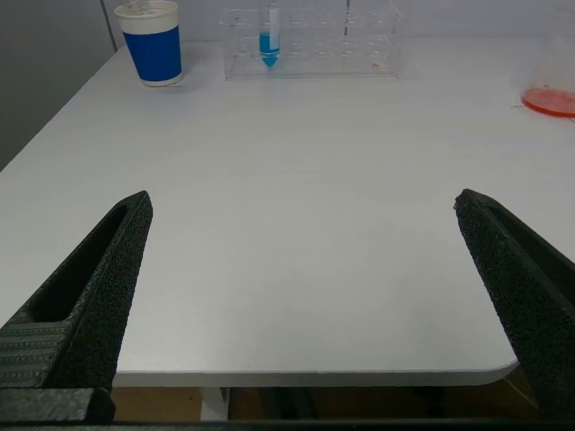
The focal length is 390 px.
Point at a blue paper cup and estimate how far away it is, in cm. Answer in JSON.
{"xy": [150, 29], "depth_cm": 47.2}
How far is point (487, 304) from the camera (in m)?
0.249
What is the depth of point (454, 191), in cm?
33.6
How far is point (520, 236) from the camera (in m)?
0.096
